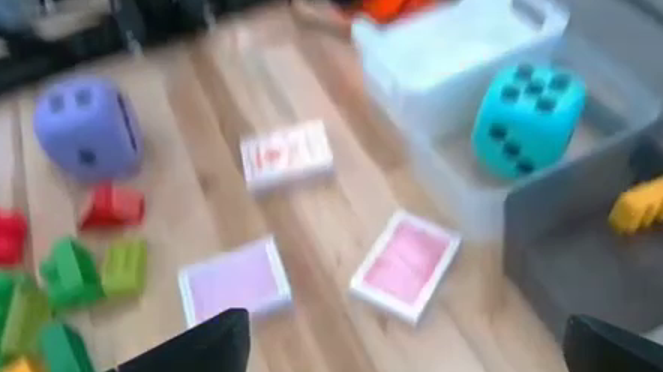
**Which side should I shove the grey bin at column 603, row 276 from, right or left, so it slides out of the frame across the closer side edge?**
Left

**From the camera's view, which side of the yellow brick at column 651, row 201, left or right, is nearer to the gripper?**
Left

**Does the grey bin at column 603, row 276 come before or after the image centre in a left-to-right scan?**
After

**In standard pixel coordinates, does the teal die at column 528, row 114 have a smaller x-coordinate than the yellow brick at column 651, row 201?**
Yes

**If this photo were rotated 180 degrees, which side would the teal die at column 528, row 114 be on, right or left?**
Left

